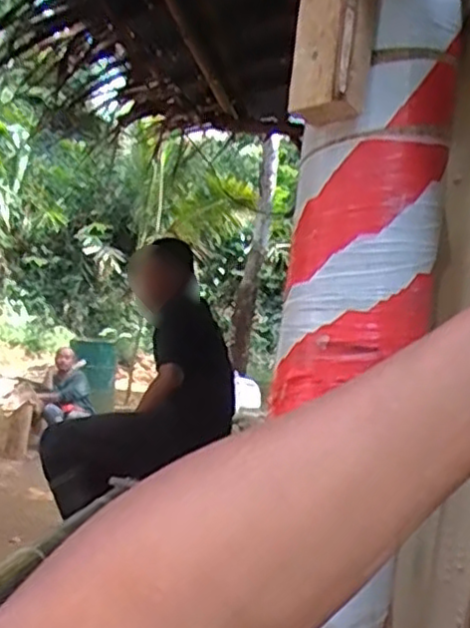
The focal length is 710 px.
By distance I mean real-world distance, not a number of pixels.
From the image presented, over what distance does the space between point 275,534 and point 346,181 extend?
1.219 feet

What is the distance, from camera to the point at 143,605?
0.732 ft

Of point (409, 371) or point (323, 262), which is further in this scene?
point (323, 262)

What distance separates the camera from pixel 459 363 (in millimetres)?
268

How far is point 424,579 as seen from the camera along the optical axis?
0.575 meters

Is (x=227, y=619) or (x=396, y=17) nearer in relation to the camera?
(x=227, y=619)

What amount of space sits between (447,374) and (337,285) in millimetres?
273

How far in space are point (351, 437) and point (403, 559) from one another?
1.243ft

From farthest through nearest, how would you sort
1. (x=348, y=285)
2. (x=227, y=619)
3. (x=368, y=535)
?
1. (x=348, y=285)
2. (x=368, y=535)
3. (x=227, y=619)

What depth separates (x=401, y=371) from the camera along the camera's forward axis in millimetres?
269

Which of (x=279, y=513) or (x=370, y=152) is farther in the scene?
(x=370, y=152)

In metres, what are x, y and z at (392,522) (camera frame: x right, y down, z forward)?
(0.057, 0.076, 0.256)

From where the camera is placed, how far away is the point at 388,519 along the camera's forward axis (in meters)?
0.255

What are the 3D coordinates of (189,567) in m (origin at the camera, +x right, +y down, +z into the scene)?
(-0.015, 0.084, 0.229)

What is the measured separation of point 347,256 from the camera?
1.757 ft

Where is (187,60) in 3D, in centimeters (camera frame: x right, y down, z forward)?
(-17.5, -92.2, 261.0)

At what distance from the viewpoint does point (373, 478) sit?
0.254m

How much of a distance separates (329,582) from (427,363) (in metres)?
0.088

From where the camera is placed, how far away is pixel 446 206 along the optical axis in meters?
0.613

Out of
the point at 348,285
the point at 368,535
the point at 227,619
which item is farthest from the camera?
the point at 348,285

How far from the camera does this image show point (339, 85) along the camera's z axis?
1.680ft

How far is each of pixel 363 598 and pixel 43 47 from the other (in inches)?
99.95

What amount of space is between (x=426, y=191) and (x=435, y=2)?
147 millimetres
